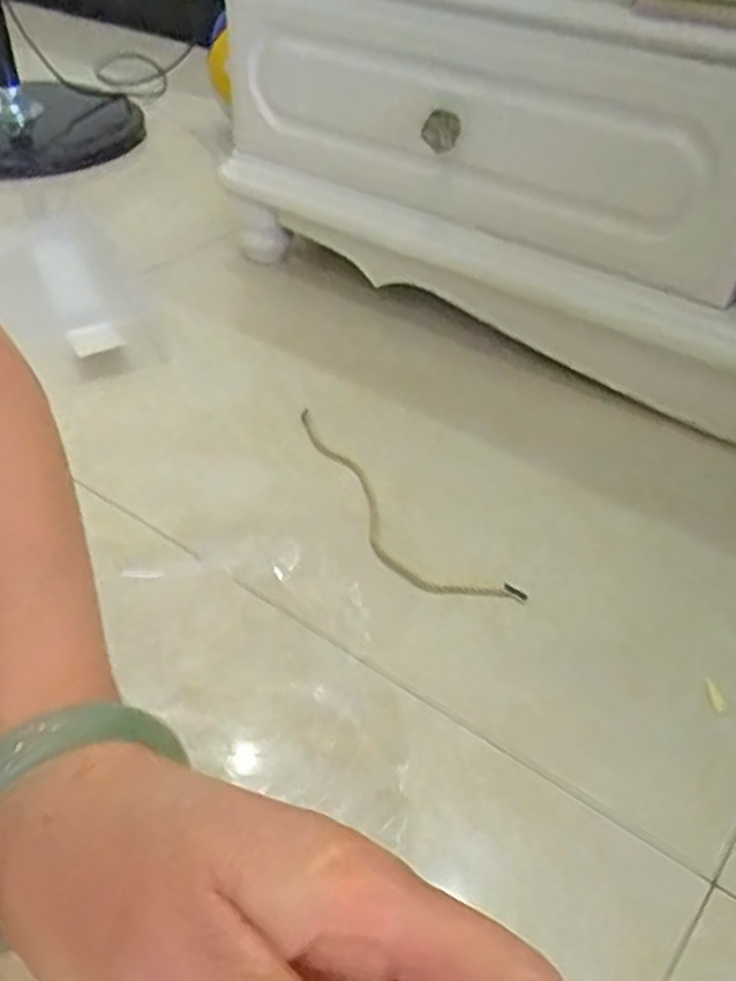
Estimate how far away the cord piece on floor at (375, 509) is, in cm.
66.7
